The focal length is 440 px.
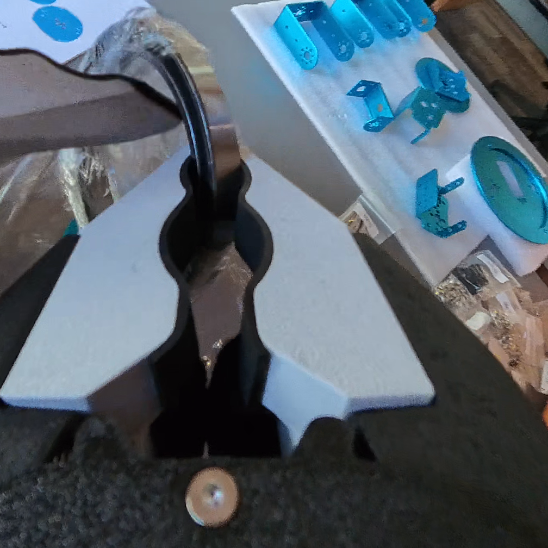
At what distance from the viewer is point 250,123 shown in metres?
0.35

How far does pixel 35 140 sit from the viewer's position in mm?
96

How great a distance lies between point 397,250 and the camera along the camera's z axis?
1.261ft

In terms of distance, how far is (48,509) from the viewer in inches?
2.03

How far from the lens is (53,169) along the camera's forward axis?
254 mm

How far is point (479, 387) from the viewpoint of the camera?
0.07m

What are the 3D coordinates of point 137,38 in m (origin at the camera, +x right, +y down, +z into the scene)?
(-0.040, -0.070, 0.114)

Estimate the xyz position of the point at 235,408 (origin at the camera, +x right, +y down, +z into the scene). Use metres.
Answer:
(-0.025, 0.071, 0.267)

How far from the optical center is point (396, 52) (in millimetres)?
489

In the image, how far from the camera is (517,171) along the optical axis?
19.06 inches

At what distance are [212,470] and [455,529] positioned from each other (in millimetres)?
27

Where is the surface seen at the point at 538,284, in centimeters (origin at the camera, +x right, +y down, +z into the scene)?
(25.0, 0.0, 46.7)

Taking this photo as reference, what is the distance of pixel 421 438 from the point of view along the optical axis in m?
0.07
